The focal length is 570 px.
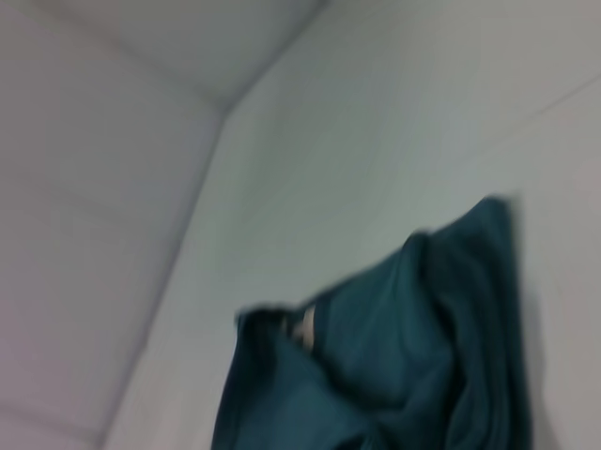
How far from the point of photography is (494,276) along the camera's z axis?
0.36 meters

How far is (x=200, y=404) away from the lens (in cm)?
66.0

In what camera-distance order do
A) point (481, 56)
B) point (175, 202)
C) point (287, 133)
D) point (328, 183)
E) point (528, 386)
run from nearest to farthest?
point (528, 386) → point (481, 56) → point (328, 183) → point (287, 133) → point (175, 202)

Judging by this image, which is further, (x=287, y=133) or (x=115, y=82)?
(x=115, y=82)

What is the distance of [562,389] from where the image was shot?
28.9 cm

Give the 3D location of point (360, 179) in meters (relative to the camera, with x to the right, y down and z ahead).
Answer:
(0.056, -0.050, 0.598)

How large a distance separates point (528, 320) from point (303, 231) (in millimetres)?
357

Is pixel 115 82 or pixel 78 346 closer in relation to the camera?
pixel 78 346

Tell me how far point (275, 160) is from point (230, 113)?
18.62 inches

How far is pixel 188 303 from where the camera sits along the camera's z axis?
896 millimetres

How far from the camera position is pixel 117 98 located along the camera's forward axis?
1159mm

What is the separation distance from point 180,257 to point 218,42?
17.02 inches

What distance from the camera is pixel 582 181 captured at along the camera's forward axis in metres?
0.34

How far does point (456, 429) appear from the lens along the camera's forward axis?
306 millimetres

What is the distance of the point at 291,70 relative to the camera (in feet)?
3.41

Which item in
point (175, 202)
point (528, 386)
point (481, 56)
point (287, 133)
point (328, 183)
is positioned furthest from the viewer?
point (175, 202)

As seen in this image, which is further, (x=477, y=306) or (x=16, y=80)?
(x=16, y=80)

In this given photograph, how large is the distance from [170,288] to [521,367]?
81.1 centimetres

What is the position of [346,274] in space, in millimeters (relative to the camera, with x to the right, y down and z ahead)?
(37, 44, 526)

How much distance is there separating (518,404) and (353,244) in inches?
10.18

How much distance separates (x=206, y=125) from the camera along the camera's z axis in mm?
1257

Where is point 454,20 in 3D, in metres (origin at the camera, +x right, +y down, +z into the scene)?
(0.152, -0.212, 0.587)

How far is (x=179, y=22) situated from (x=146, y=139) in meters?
0.24
